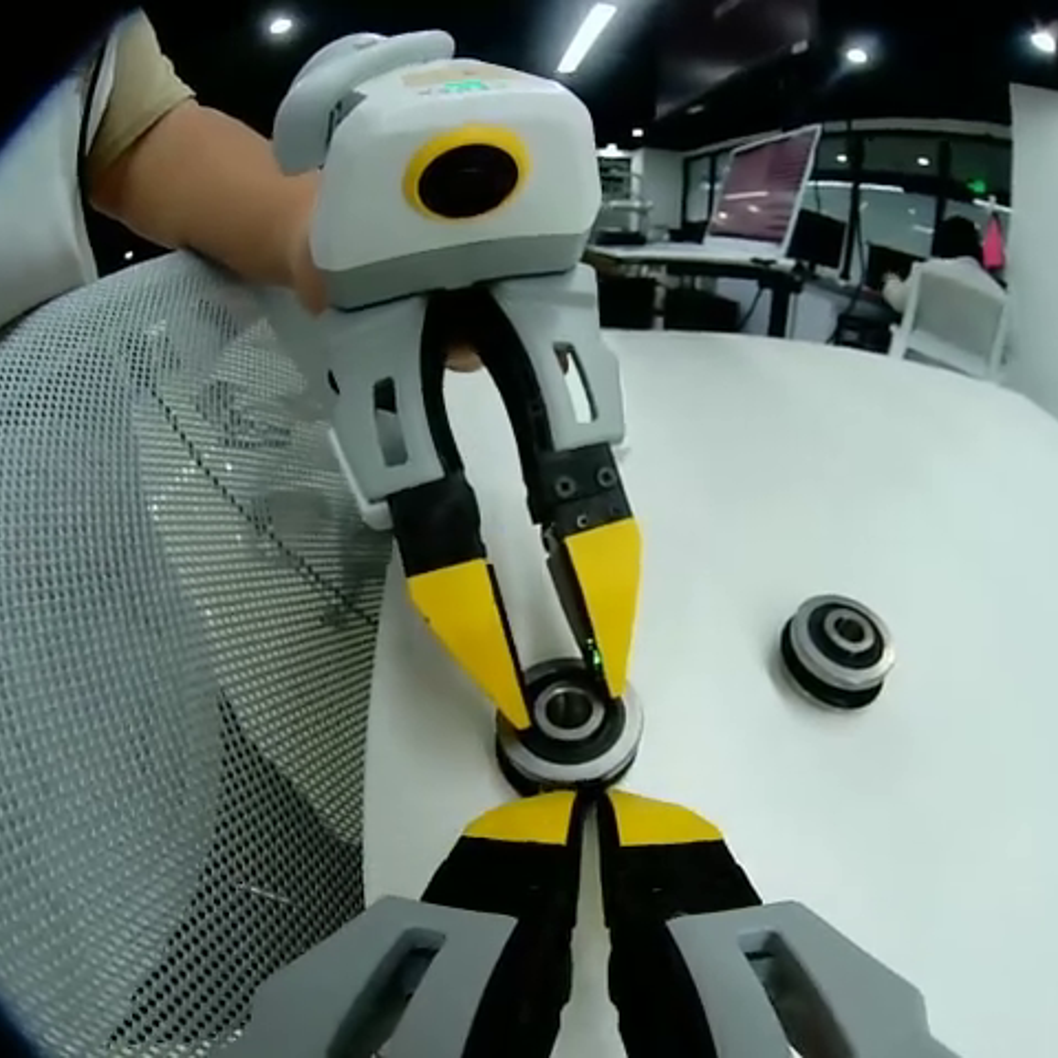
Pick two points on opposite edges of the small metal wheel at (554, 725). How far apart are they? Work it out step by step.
Physical size ≈ 4.0 cm
Opposite edges: (496, 732), (641, 717)
Apparent size = √((641 - 496)² + (732 - 717)²) = 146 px
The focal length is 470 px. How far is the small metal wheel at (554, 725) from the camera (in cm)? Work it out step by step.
Depth = focal length × physical size / apparent size = 470 × 4.0 / 146 = 12.9 cm
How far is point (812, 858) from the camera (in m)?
0.104
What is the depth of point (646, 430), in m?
0.300
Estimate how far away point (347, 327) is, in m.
0.101
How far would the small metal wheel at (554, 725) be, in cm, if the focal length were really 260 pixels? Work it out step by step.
Depth = focal length × physical size / apparent size = 260 × 4.0 / 146 = 7.1 cm
